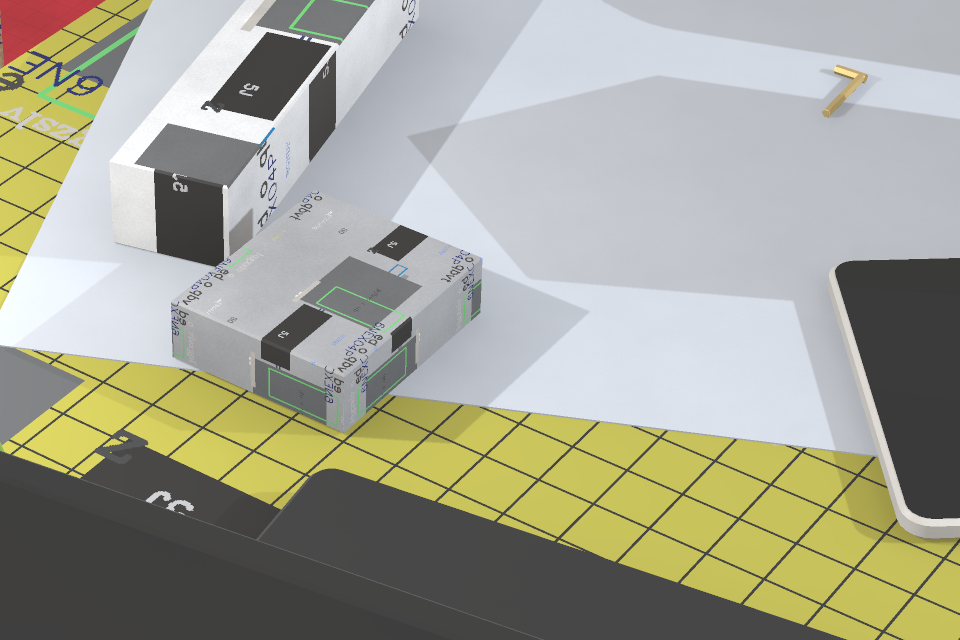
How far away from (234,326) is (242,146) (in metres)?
0.093

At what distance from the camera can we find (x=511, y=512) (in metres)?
1.000

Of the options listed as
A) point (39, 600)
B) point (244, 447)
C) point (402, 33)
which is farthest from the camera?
point (402, 33)

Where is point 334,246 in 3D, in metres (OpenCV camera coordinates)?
(-0.051, -0.026, 1.073)

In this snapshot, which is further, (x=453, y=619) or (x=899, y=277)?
(x=899, y=277)

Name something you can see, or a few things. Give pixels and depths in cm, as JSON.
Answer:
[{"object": "hex key", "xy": [848, 90], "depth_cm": 120.6}]

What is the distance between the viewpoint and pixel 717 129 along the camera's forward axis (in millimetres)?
1187

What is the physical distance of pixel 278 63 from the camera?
45.15 inches

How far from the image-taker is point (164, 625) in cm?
69.5

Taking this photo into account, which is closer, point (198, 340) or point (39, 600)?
point (39, 600)

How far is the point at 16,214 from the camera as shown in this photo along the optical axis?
112.7 cm

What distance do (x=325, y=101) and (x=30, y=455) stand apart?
0.693 feet

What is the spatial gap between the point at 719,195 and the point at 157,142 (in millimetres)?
211

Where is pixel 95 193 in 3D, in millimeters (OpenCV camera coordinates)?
(-142, -47, 1139)

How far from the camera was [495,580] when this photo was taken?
0.955m

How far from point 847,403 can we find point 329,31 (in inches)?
10.06

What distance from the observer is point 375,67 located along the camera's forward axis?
3.961ft

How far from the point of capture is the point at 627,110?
119.6 cm
